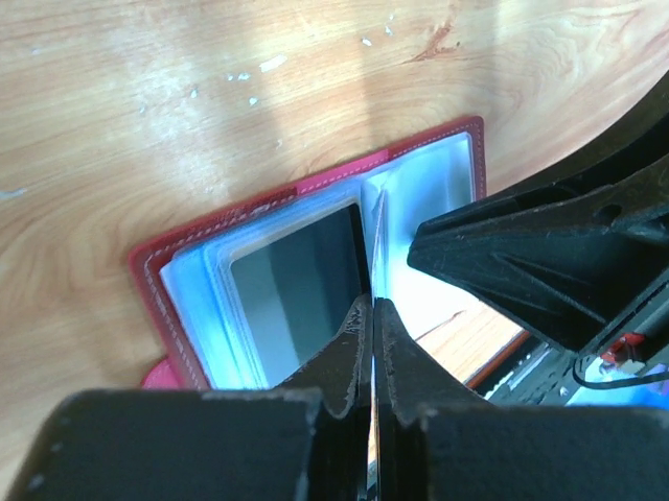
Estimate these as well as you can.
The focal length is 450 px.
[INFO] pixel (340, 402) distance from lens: 7.0 cm
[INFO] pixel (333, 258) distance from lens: 17.0 cm
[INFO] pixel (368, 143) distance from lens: 17.4 cm
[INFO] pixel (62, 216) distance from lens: 12.3 cm
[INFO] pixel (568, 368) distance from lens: 38.6 cm
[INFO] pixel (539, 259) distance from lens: 16.0 cm
